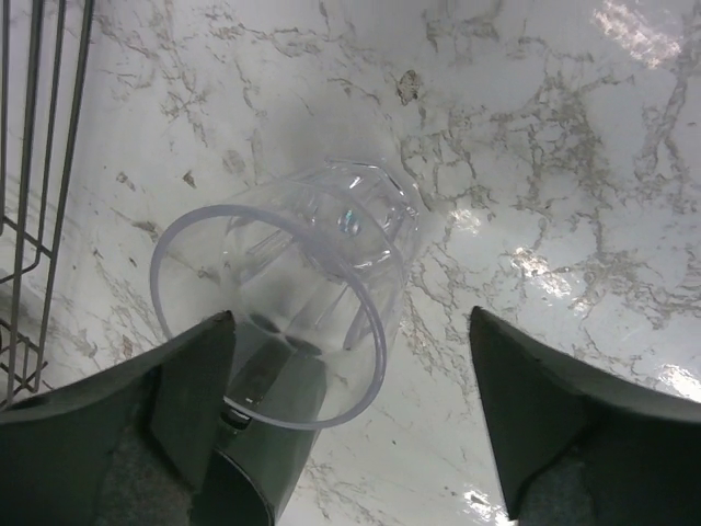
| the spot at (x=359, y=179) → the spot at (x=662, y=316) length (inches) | 5.6 |
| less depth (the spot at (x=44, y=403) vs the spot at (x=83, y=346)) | spot at (x=44, y=403) |
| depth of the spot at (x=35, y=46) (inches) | 8.8 |
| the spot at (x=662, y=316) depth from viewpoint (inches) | 7.1 |
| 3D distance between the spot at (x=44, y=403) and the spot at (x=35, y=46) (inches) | 9.3 |
